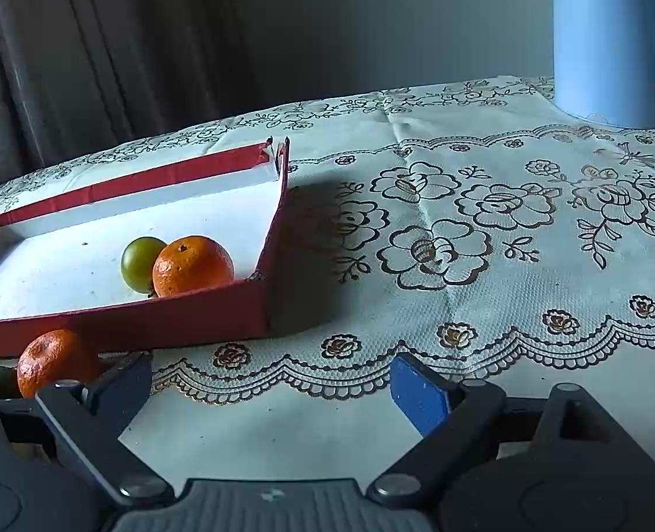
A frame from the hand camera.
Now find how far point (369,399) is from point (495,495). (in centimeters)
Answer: approx. 11.7 cm
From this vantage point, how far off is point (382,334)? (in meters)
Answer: approx. 0.196 m
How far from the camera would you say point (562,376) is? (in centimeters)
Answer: approx. 15.7 cm
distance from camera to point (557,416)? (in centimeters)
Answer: approx. 7.7 cm
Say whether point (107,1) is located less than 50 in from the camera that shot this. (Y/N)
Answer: Y
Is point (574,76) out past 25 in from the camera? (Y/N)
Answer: N
